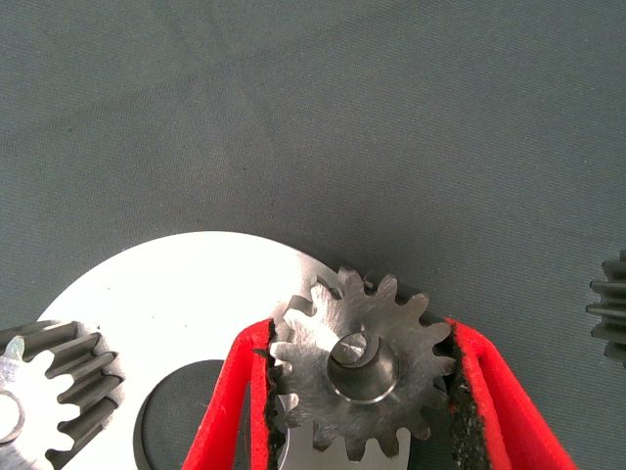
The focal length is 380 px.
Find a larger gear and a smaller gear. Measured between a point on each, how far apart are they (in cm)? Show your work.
Larger gear: at (362, 369), depth: about 8.6 cm
Smaller gear: at (55, 387), depth: about 10.1 cm
Gap across the image: about 8.1 cm
Depth gap = 10.1 - 8.6 = 1.5 cm
Total distance = sqrt(gap across the image^2 + depth gap^2) = sqrt(8.1^2 + 1.5^2) = 8.2 cm
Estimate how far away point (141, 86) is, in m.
0.141
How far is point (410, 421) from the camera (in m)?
0.082
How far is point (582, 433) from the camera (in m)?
0.154
